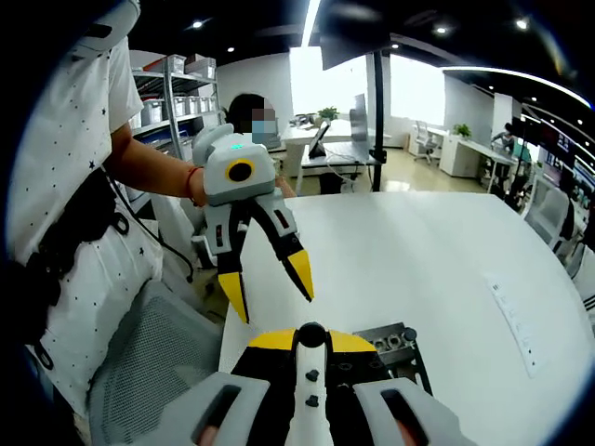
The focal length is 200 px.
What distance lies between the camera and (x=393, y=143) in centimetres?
398.6

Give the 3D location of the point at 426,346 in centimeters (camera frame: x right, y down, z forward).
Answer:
(20.0, 18.4, 24.7)

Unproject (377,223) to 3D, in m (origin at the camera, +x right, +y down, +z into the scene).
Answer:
(0.201, -0.035, 0.526)

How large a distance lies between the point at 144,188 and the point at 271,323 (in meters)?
0.33

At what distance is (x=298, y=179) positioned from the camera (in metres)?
2.05

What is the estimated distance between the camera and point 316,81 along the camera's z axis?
3.26m

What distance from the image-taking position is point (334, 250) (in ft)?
1.49

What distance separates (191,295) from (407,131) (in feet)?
16.45

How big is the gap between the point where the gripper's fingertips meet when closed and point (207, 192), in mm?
158

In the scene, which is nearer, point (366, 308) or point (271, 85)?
point (366, 308)

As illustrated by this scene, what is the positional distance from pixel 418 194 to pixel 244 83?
14.816ft

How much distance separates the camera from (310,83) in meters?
3.29

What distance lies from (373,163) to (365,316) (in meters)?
0.55

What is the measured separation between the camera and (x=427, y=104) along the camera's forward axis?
3.22m

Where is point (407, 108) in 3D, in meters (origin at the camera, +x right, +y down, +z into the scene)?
(2.330, -2.934, 3.392)

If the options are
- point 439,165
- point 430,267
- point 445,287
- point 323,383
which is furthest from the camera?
point 439,165

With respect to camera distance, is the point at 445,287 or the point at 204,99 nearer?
the point at 445,287

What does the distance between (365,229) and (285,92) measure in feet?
14.09

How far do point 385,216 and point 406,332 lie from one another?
399 millimetres

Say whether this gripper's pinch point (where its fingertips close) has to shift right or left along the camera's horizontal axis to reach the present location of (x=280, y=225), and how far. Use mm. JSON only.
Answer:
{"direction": "left", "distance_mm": 30}

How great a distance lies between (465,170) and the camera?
260.6cm

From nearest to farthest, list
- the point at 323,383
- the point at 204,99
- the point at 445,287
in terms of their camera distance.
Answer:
the point at 323,383 → the point at 445,287 → the point at 204,99

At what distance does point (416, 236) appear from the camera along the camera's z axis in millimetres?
471

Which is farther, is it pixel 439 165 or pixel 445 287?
pixel 439 165

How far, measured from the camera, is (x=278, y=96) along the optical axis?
3.49 metres

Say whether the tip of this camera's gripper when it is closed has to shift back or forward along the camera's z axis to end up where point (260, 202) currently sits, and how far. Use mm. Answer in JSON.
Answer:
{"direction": "forward", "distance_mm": 85}

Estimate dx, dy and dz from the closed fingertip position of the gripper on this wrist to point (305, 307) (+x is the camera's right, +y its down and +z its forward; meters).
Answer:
(-0.005, 0.066, 0.213)
